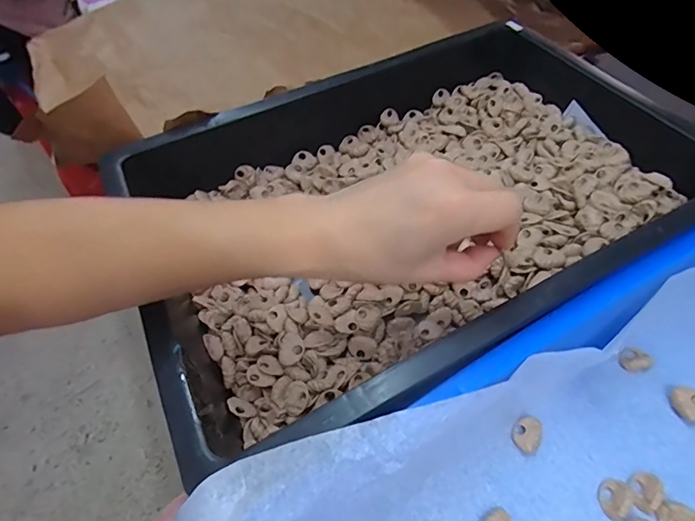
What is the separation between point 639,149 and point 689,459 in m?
0.249

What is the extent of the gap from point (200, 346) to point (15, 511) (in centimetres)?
89.9

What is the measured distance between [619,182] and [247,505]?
1.181 ft

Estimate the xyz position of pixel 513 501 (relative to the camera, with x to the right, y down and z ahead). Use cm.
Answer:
(10.6, 15.4, 26.7)

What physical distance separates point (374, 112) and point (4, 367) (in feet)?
3.764

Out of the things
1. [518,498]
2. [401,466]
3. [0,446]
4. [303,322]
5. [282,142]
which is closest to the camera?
[401,466]

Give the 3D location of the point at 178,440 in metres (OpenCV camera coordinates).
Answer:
(-0.086, 0.093, 0.231)

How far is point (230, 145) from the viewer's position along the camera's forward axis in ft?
1.307

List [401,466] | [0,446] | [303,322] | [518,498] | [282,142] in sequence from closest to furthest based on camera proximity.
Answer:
[401,466]
[518,498]
[303,322]
[282,142]
[0,446]

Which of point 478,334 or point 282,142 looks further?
point 282,142

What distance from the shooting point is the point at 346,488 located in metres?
0.223

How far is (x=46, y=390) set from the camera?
3.518ft

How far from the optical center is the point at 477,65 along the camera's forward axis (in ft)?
1.504

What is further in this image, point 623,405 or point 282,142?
point 282,142

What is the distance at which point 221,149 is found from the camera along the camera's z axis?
396 millimetres

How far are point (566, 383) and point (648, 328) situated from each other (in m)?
0.083

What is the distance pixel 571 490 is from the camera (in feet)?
0.872

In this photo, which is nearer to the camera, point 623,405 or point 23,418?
point 623,405

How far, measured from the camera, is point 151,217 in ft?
0.770

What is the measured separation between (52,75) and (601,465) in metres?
0.739

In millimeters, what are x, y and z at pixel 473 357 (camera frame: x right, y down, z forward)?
(75, 57, 251)

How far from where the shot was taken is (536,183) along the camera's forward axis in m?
0.379

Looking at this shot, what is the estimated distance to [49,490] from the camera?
3.049 ft
